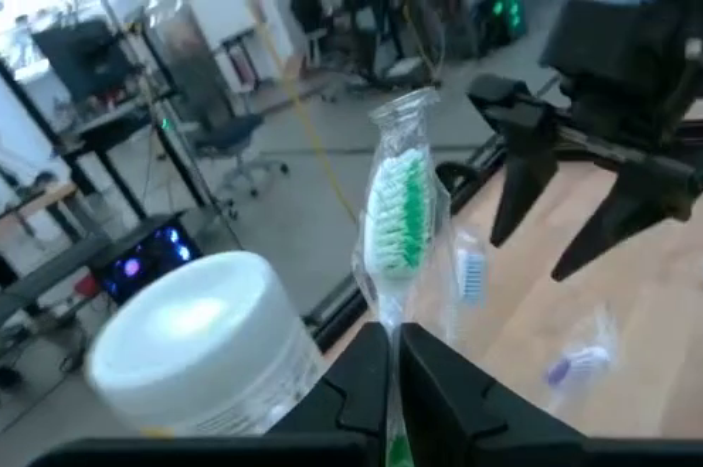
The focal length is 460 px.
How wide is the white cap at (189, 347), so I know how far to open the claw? ~9.6 centimeters
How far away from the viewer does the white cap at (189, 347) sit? ~20.7 centimeters
